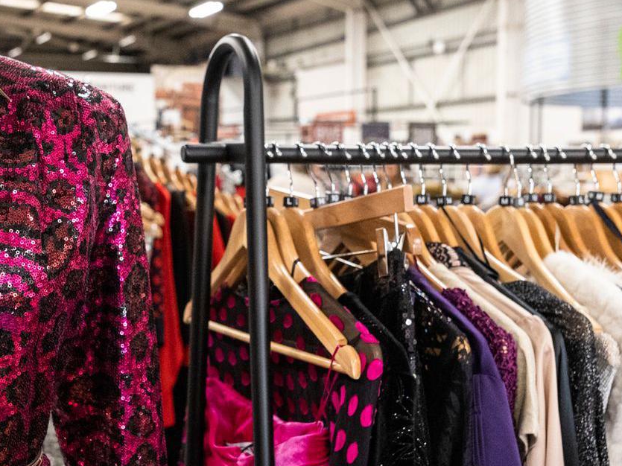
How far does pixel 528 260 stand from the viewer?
1.76 meters

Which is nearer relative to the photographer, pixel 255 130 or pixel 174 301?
pixel 255 130

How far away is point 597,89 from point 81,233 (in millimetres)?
6841

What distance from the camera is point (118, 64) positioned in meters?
19.8

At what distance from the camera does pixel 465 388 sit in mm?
1452

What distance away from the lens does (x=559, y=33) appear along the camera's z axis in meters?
7.03

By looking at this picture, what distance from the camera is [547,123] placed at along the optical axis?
11.9m

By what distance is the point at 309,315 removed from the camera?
146 centimetres

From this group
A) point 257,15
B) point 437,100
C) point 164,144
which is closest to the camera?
point 164,144

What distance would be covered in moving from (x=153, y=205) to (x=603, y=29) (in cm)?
455

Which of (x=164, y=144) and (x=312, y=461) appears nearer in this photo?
(x=312, y=461)

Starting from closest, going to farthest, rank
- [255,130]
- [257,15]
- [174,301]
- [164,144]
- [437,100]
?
[255,130] → [174,301] → [164,144] → [437,100] → [257,15]

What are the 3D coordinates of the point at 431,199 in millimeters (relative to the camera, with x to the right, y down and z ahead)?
(262, -72, 2265)

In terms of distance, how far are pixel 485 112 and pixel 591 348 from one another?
11.7 metres

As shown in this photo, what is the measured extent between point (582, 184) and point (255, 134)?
0.87 m

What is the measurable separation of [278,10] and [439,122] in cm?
414

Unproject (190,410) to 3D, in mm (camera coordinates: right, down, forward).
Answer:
(-197, 291, 1603)

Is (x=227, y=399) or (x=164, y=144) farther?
(x=164, y=144)

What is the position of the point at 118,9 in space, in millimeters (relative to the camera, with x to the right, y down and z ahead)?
(-3147, -3648, 16020)

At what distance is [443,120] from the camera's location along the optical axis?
13668 mm

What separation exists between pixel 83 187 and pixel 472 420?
0.76m

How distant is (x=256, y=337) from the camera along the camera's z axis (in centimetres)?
140

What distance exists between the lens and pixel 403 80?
14465mm
